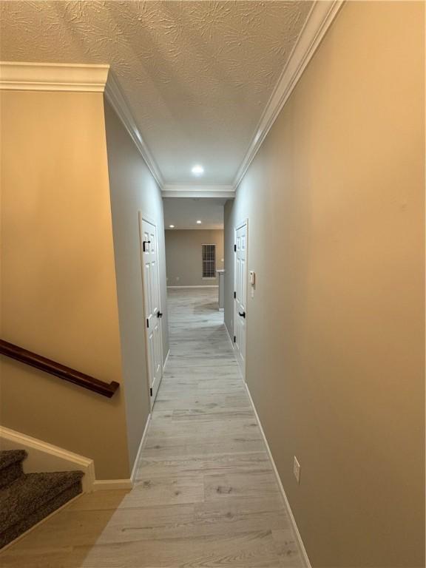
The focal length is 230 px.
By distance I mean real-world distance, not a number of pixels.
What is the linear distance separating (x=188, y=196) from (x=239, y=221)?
104 cm

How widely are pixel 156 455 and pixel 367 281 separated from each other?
2.12 metres

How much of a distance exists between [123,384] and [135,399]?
1.26 ft

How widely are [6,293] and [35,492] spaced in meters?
1.28

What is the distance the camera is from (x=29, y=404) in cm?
154

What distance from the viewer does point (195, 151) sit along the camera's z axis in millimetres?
2371

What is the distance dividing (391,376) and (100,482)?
2.03 meters

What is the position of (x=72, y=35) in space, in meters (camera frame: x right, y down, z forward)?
(-0.65, -1.15, 1.08)

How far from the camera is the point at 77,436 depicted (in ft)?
5.29

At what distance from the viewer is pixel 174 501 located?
1.59 m

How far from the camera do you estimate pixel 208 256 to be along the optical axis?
1042 cm

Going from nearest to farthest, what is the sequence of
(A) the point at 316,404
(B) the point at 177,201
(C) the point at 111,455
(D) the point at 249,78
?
(A) the point at 316,404 → (D) the point at 249,78 → (C) the point at 111,455 → (B) the point at 177,201

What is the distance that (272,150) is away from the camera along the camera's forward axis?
1.71 m

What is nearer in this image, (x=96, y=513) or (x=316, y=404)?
(x=316, y=404)

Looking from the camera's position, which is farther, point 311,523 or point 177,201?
point 177,201

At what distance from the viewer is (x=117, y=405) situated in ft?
5.24

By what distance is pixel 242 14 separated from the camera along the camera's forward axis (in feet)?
3.15

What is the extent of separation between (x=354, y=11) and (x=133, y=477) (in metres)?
2.79

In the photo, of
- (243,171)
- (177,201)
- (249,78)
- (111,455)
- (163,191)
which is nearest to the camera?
(249,78)

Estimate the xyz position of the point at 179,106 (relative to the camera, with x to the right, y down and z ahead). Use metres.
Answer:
(-0.23, -1.23, 1.60)

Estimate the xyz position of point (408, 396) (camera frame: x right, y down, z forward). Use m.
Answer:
(0.53, 0.30, 0.63)

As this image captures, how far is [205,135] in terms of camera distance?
2.02 m

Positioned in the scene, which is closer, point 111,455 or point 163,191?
point 111,455
